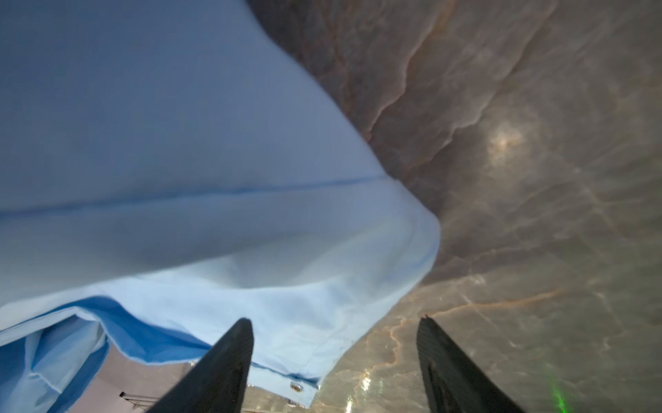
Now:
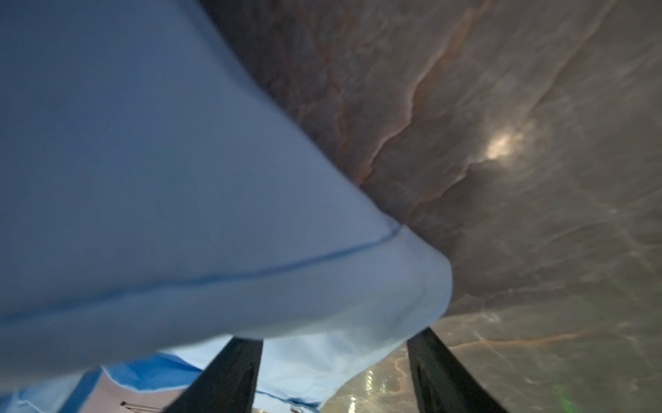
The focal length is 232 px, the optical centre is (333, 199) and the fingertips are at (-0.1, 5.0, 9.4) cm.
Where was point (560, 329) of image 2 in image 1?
[538, 288]
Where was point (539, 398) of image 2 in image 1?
[522, 362]
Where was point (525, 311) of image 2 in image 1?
[507, 271]
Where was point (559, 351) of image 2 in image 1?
[538, 311]
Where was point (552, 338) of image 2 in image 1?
[532, 298]
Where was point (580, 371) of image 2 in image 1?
[558, 331]
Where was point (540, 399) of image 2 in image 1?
[524, 363]
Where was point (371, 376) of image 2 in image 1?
[368, 348]
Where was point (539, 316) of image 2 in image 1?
[519, 276]
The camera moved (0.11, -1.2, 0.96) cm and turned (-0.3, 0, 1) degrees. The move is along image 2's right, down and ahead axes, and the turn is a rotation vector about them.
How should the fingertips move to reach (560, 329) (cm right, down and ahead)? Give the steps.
Same point in image 1: (538, 288)
Lens distortion: small
Without the rotation = (538, 288) rotated by (0.3, 0, -1) degrees = (539, 283)
Disparity in y = 283 − 329 = -46 px
Pixels from centre = 283 − 199 = 84 px
Depth = (focal length × move down − pixels from centre × move ahead) / disparity = (232 × (-1.2) − 84 × 0.96) / (-46) = (-278.4 − 80.64) / (-46) = -359.04 / (-46) = 7.8 cm
Right of the camera ≈ 7.6 cm
Down from the camera ≈ 4.1 cm
From the fingertips = (right, down, depth) − fingertips = (7.6, 4.1, 7.8) − (-0.1, 5.0, 9.4) = (7.7, -0.9, -1.6) cm
Between the fingers? no
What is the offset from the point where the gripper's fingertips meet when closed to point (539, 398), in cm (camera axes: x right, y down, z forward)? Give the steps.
Same point in image 1: (522, 362)
Lens distortion: small
Without the rotation = (522, 362) rotated by (0.3, 0, -1) degrees = (524, 357)
Disparity in y = 357 − 398 = -41 px
Pixels from centre = 357 − 199 = 158 px
Depth = (focal length × move down − pixels from centre × move ahead) / disparity = (232 × (-1.2) − 158 × 0.96) / (-41) = (-278.4 − 151.68) / (-41) = -430.08 / (-41) = 10.5 cm
Right of the camera ≈ 9.3 cm
Down from the camera ≈ 8.5 cm
From the fingertips = (right, down, depth) − fingertips = (9.3, 8.5, 10.5) − (-0.1, 5.0, 9.4) = (9.4, 3.5, 1.1) cm
Between the fingers? no
